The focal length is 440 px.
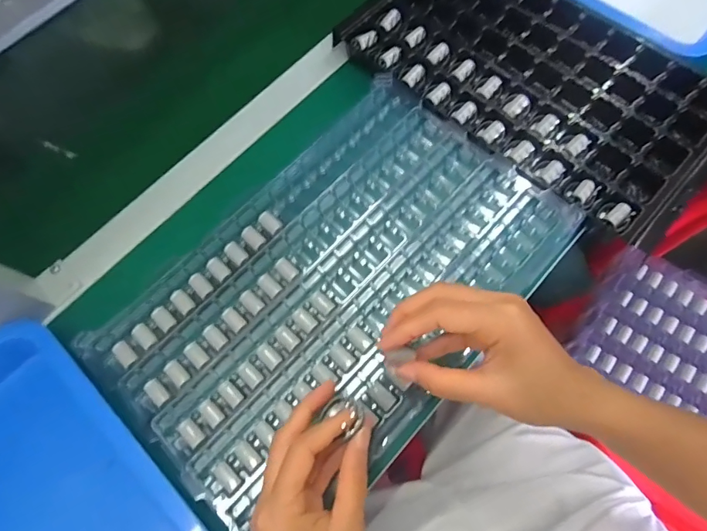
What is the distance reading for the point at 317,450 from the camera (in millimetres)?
267

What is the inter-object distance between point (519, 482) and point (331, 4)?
4.661ft

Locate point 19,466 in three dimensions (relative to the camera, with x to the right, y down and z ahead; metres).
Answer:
(-0.323, 0.194, 0.435)

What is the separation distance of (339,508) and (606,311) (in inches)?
17.99

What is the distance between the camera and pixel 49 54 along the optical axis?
1108 millimetres

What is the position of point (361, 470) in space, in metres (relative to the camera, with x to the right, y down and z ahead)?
(0.005, 0.127, 0.274)

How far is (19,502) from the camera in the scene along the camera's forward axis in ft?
1.405

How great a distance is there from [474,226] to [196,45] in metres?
1.289

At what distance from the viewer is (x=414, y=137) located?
0.418 metres

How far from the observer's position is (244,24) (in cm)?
136.7

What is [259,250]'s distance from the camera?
1.256 ft

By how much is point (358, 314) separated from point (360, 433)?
0.344 ft

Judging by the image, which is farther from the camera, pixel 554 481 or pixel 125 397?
pixel 554 481

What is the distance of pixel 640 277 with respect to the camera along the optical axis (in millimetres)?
557

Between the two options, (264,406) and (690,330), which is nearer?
(264,406)

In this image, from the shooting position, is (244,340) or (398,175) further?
(398,175)

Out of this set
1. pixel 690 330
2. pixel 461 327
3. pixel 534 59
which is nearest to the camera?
pixel 461 327

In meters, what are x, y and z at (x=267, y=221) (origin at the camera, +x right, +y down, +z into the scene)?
(-0.076, -0.039, 0.394)

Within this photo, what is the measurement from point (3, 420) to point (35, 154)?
3.103 feet

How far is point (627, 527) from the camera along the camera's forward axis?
1.342ft

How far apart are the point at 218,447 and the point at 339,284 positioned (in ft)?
0.510

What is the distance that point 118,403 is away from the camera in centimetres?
34.4

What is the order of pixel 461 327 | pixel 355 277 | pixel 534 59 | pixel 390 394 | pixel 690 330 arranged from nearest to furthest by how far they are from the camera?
1. pixel 461 327
2. pixel 390 394
3. pixel 355 277
4. pixel 534 59
5. pixel 690 330
